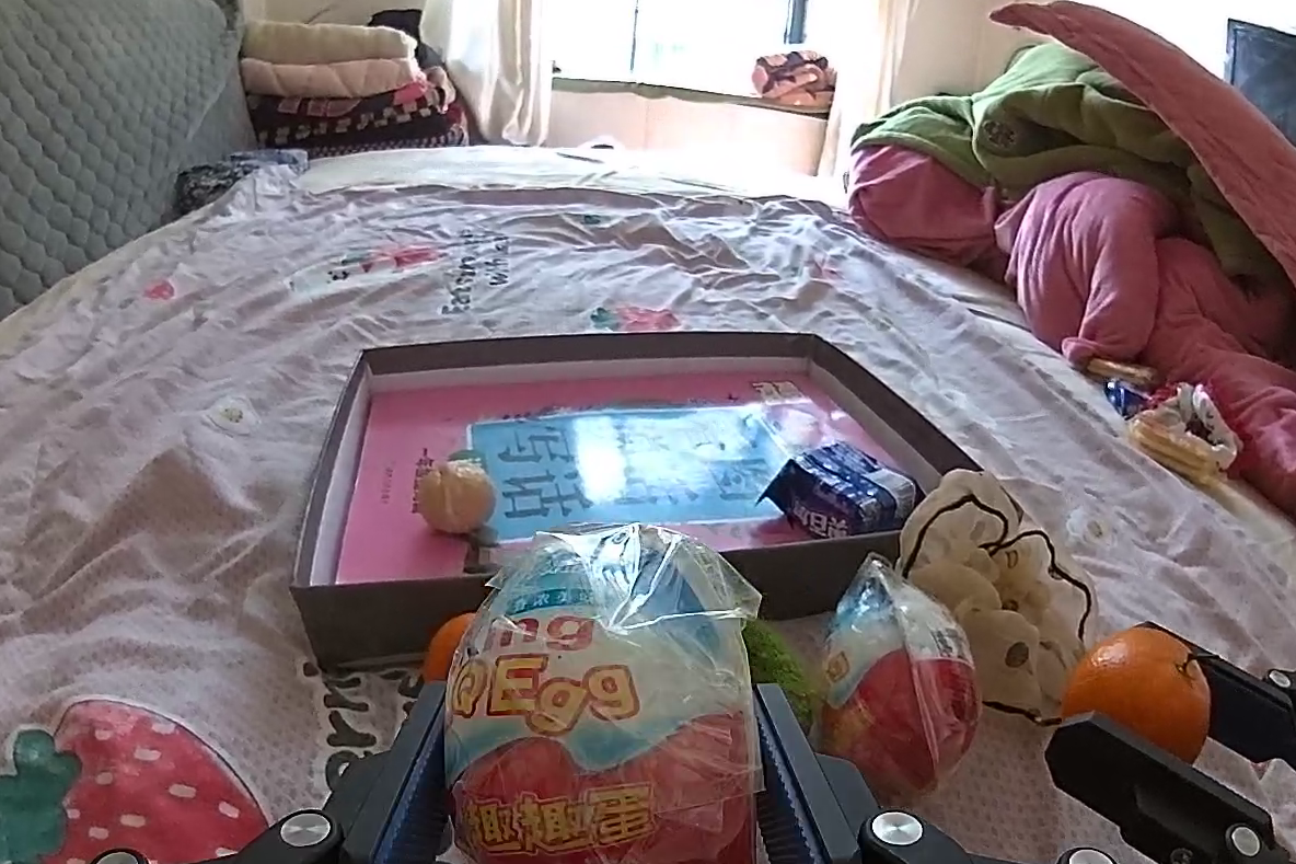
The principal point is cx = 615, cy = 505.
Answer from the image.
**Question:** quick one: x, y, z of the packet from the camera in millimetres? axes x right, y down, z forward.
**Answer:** (97, -13, 273)

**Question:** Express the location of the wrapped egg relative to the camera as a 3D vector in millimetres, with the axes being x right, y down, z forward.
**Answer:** (0, 29, 85)

